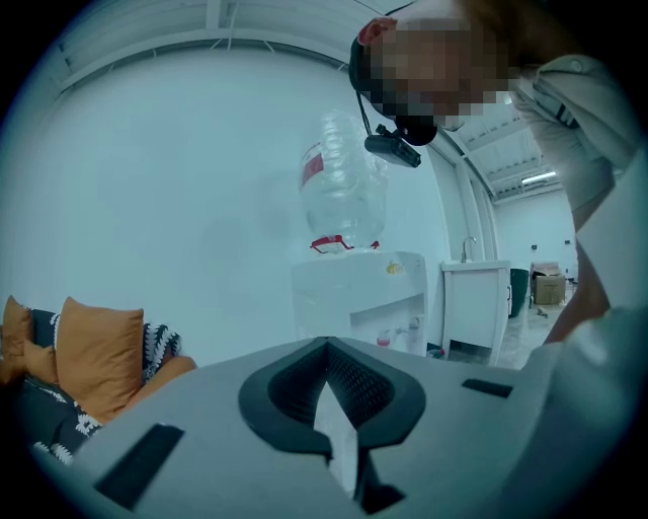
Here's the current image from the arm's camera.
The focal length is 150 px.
**Question:** Camera distance of point 316,121?
a) 803 millimeters b) 398 millimeters
**Answer:** b)

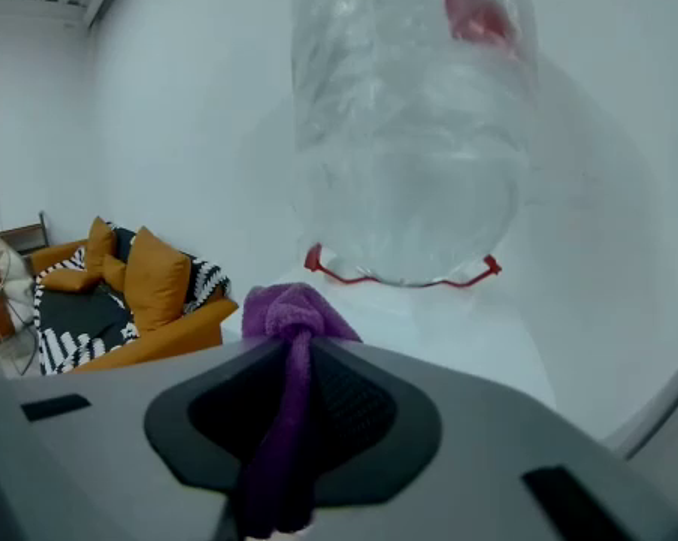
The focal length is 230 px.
**Question:** Camera distance of point 295,223?
a) 364 millimeters b) 1003 millimeters c) 604 millimeters d) 219 millimeters
**Answer:** c)

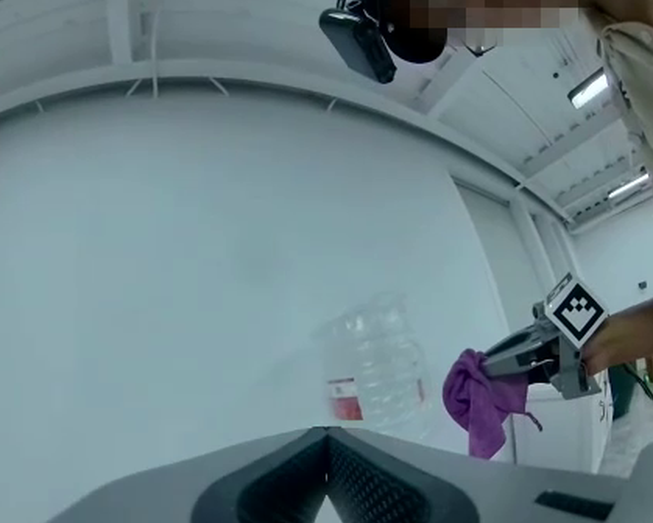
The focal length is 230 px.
**Question:** Camera distance of point 136,190?
a) 363 millimeters b) 776 millimeters
**Answer:** b)

